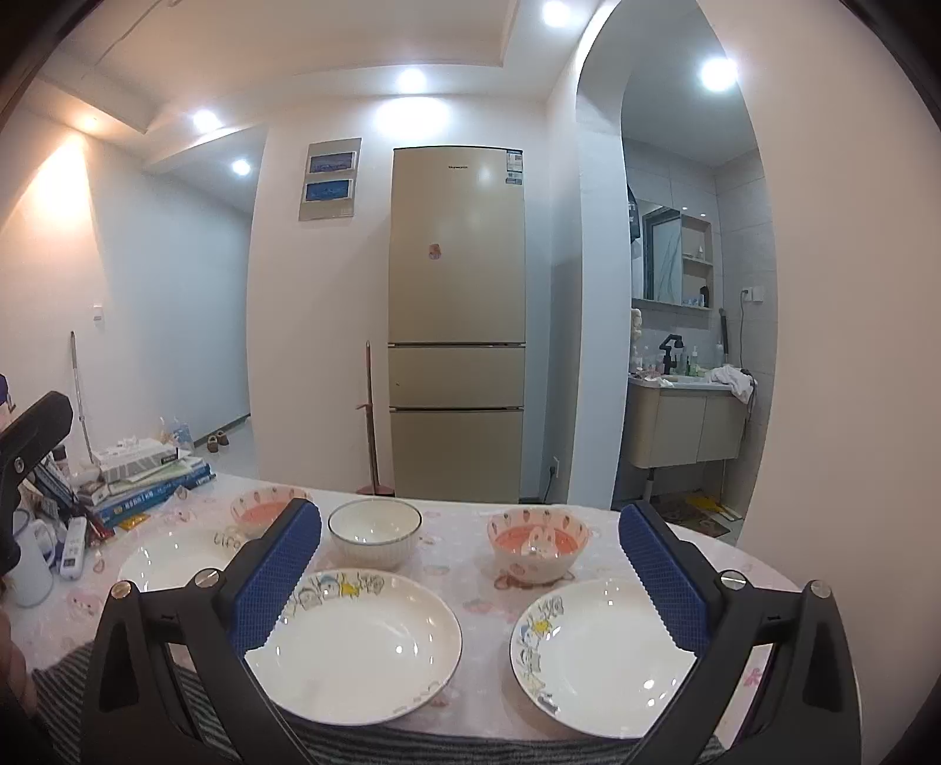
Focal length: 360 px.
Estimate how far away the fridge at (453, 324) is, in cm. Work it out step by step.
Real size ≈ 50.7 cm
Opposite edges: (389, 324), (524, 324)
Size in the image = 524 - 389 = 135 px
Depth = focal length × real size / size in the image = 360 × 50.7 / 135 = 135.2 cm
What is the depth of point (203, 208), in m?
2.27
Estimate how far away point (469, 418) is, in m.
1.38
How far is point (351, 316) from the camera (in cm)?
174.6
